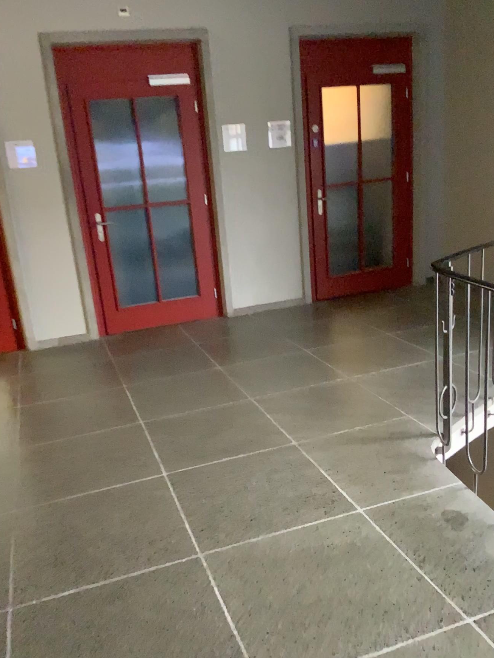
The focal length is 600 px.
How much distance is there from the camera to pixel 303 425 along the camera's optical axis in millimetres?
3309

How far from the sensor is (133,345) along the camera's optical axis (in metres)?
4.95

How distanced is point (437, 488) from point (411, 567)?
550 mm

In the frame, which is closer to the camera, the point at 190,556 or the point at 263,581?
the point at 263,581

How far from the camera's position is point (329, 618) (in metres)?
1.93

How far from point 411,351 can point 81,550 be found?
278cm

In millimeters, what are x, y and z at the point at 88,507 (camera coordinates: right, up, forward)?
(-703, -791, 2664)

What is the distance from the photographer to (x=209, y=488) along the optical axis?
2760mm

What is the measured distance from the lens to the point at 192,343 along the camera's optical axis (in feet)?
16.1

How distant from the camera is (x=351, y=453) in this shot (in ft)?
9.69

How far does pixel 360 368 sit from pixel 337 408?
67cm

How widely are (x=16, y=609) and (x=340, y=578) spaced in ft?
3.68

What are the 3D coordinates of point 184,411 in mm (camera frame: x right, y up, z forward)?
(-375, -494, 3616)

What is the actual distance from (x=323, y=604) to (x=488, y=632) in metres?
0.50

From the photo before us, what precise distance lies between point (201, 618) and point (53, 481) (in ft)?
4.03

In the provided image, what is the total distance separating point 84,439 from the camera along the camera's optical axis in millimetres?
3337

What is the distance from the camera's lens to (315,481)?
2739mm

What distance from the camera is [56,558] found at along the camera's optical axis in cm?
232

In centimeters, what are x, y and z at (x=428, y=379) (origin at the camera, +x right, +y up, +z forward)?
(114, -32, 381)
